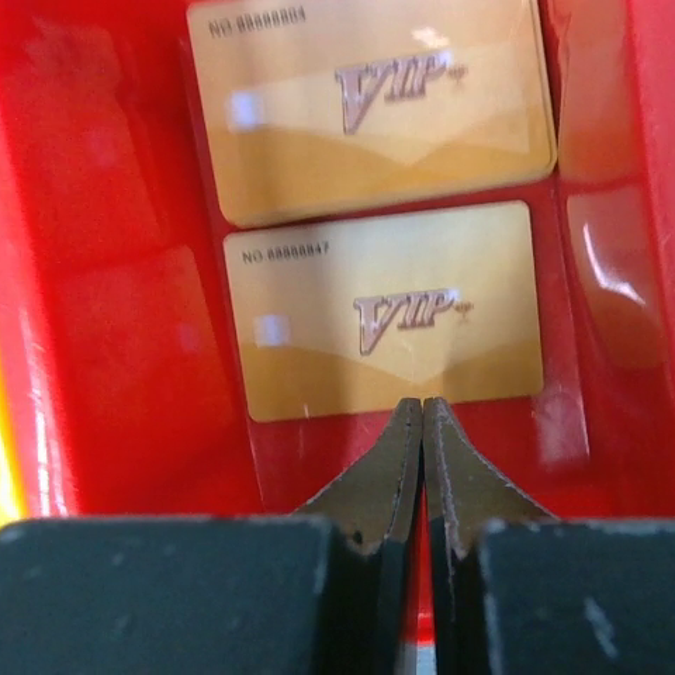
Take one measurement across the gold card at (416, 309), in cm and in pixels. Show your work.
Actual size ~ 8.5 cm
Edge pixels: (237, 329), (536, 297)
Size in pixels = sqrt((536 - 237)**2 + (329 - 297)**2) = 301 px
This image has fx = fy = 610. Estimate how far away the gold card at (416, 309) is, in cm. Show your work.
Distance = focal length * actual size / size in pixels = 610 * 8.5 / 301 = 17.2 cm
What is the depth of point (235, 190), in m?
0.159
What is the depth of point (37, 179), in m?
0.104
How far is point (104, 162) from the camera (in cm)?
12.4
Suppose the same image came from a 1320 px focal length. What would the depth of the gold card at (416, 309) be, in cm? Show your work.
Distance = focal length * actual size / size in pixels = 1320 * 8.5 / 301 = 37.3 cm
